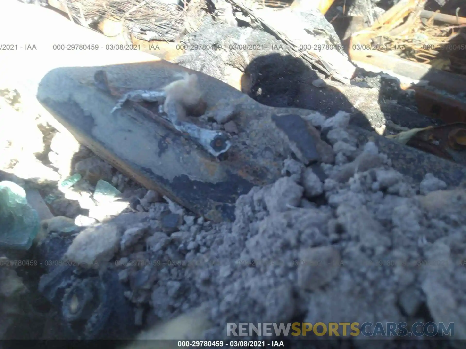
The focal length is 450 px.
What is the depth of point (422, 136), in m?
0.539
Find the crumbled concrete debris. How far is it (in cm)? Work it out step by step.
Pixel: (95, 245)
Edges: (67, 259), (121, 230)
Apparent span = sqrt((121 - 67)**2 + (259 - 230)**2) = 61 px
True span ~ 5.0 cm
Distance = focal length * true span / apparent span = 450 * 5.0 / 61 = 36.9 cm
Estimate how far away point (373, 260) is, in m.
0.305
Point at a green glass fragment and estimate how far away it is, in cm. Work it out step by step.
Pixel: (105, 192)
Edges: (95, 189), (119, 194)
Apparent span = sqrt((119 - 95)**2 + (194 - 189)**2) = 25 px
True span ~ 2.3 cm
Distance = focal length * true span / apparent span = 450 * 2.3 / 25 = 41.4 cm
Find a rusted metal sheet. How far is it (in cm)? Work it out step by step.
Pixel: (164, 144)
Edges: (39, 88), (278, 177)
Apparent span = sqrt((278 - 39)**2 + (177 - 88)**2) = 255 px
True span ~ 23.3 cm
Distance = focal length * true span / apparent span = 450 * 23.3 / 255 = 41.1 cm
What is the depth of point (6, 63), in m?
0.513
